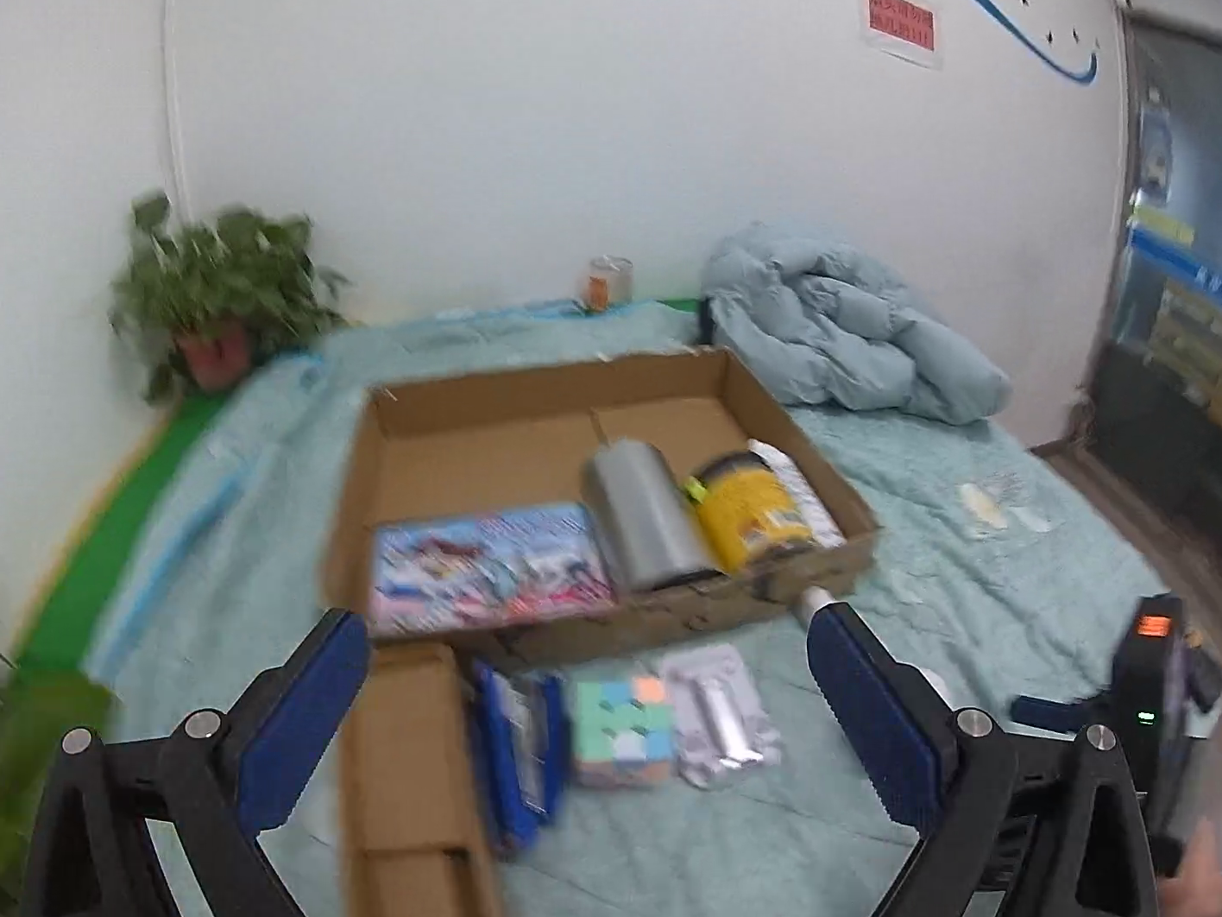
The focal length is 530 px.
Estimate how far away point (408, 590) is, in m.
0.405
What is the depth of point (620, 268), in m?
1.010
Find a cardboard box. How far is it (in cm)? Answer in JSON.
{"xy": [448, 876], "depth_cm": 22.5}
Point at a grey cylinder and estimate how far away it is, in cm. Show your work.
Pixel: (650, 538)
Endpoints: (598, 540), (684, 500)
Size in the image = √((684 − 598)² + (540 − 500)²) = 95 px
True size ≈ 7.5 cm
Depth = focal length × true size / size in the image = 530 × 7.5 / 95 = 41.8 cm
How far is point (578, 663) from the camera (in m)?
0.386
